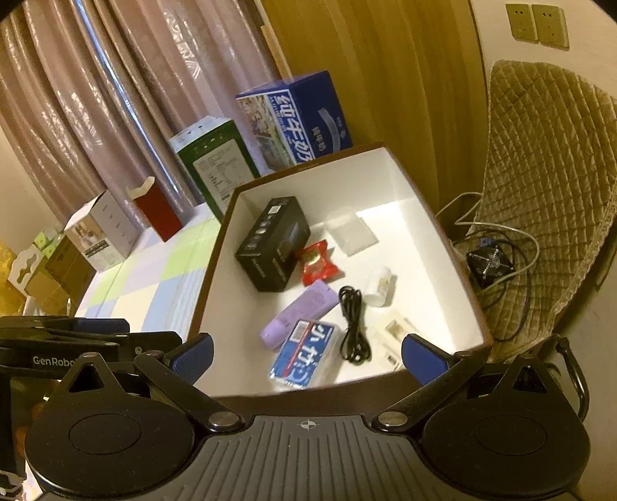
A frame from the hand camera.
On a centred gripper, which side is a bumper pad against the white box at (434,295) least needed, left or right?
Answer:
left
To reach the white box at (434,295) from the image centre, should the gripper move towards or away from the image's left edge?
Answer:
away from
